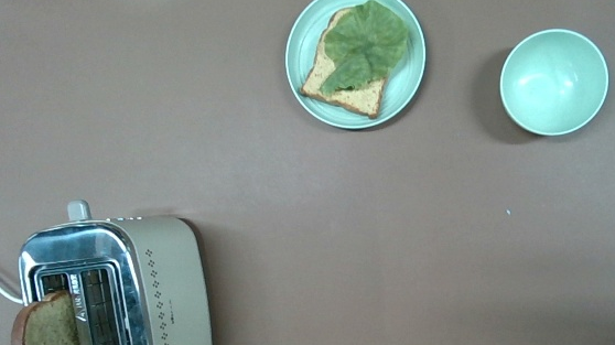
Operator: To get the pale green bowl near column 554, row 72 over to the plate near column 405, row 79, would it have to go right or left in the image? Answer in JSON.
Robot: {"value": "left"}
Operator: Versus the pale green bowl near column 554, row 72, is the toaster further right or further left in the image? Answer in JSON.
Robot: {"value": "left"}
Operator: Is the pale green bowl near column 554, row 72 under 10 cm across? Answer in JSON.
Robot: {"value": false}
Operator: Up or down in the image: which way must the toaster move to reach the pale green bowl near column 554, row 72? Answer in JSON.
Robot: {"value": "up"}
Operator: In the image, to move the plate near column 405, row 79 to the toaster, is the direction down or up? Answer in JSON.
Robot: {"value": "down"}
